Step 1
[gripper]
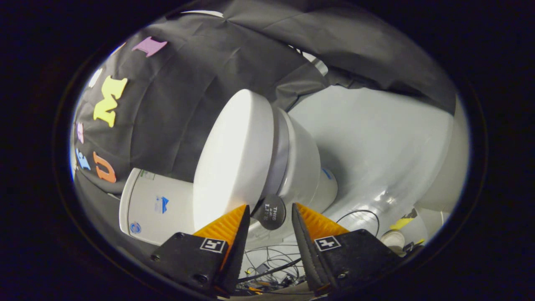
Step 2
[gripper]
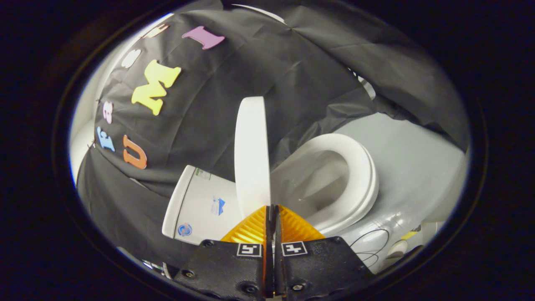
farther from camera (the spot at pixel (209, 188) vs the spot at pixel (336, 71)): The spot at pixel (336, 71).
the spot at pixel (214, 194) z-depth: 46.7 cm.
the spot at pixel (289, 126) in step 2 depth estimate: 103.9 cm.
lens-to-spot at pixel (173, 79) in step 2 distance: 56.8 cm.
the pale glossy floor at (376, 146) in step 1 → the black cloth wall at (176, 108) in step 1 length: 111.0 cm.
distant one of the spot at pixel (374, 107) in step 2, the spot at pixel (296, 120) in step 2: The spot at pixel (296, 120) in step 2.
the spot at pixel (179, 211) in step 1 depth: 34.5 cm.
